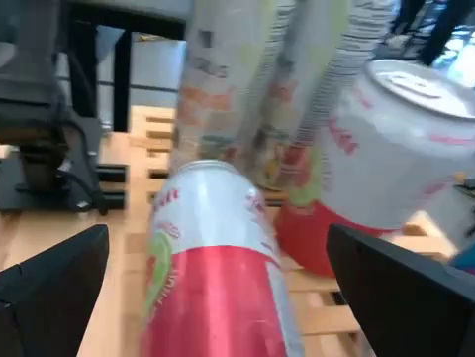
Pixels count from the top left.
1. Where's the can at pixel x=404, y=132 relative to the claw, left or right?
right
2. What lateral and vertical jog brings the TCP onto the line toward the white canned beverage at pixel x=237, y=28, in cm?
right by 1.3 centimetres, then up by 7.1 centimetres
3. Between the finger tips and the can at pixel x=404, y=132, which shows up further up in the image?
the can at pixel x=404, y=132
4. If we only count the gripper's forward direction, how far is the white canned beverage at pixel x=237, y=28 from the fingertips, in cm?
about 8.8 centimetres
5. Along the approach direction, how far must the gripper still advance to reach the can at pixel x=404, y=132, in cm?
about 3.7 centimetres
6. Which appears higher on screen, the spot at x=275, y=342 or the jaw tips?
the jaw tips
